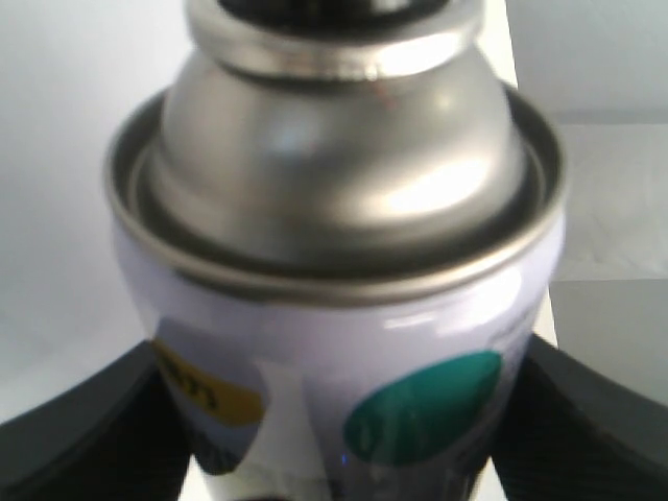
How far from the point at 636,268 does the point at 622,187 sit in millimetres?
89

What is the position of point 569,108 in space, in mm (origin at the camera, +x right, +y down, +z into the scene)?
(239, -122, 524)

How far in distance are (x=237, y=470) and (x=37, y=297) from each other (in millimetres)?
91

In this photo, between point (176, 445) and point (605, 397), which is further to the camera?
point (176, 445)

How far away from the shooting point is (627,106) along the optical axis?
1.623ft

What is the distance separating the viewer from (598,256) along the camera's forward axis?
0.538 meters

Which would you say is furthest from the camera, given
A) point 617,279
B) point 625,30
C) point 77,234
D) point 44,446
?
point 617,279

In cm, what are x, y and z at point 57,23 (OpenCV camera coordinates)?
(-7.7, -5.7, 14.5)

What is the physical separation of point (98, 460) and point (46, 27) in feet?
0.399

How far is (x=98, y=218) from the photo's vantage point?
15.5 centimetres

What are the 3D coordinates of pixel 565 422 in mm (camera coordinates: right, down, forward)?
(34, 29, 77)

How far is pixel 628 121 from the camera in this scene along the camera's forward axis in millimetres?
501

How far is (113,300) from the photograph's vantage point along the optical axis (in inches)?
6.25

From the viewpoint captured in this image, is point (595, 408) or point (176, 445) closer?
point (595, 408)

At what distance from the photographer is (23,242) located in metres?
0.140

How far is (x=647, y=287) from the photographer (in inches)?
23.04

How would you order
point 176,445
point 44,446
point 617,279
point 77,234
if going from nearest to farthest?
point 44,446, point 176,445, point 77,234, point 617,279

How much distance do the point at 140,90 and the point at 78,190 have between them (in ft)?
0.124

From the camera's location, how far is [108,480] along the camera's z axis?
76 mm

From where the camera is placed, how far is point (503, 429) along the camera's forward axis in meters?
0.098

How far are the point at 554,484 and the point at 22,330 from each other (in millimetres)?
133

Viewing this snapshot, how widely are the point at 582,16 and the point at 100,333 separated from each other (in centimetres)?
50.0

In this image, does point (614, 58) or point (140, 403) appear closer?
point (140, 403)
